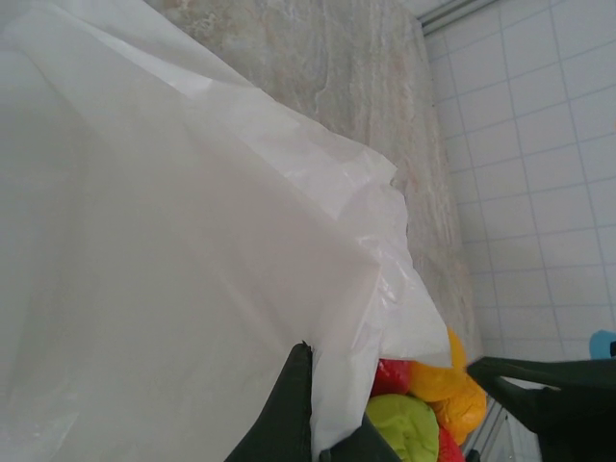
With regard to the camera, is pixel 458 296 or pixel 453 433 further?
pixel 458 296

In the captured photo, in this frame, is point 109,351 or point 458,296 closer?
point 109,351

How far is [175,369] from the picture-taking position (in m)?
0.231

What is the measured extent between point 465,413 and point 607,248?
44.4cm

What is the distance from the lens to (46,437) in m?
0.179

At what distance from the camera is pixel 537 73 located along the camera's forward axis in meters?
0.649

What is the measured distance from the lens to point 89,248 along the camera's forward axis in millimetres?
212

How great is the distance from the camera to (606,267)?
2.031ft

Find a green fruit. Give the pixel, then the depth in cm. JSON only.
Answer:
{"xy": [404, 428], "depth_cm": 27.5}

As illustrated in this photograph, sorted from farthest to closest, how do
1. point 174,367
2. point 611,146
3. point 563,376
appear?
point 611,146
point 174,367
point 563,376

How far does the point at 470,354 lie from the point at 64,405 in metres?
0.629

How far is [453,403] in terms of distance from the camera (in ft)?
1.201

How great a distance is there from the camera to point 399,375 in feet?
1.038

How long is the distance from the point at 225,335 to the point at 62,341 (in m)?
0.092

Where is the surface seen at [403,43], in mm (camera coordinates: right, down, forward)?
(159, -311, 616)

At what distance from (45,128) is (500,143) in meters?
0.709

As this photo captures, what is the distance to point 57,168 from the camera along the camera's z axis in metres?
0.207

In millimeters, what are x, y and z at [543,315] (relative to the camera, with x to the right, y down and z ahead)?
(432, 150, 681)
